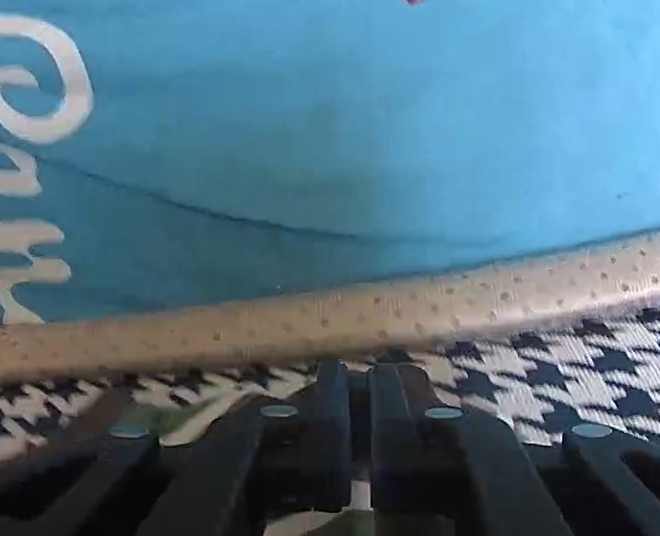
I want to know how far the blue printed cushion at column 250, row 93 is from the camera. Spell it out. Twenty-five centimetres
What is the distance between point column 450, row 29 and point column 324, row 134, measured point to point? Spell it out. Six centimetres
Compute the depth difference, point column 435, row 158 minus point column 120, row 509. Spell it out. Eighteen centimetres
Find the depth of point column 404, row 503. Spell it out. Nine centimetres
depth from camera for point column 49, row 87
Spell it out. Twenty-four centimetres
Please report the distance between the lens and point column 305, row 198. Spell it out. Twenty-six centimetres
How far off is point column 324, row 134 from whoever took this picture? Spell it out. Twenty-five centimetres
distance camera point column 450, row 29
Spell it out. Twenty-four centimetres
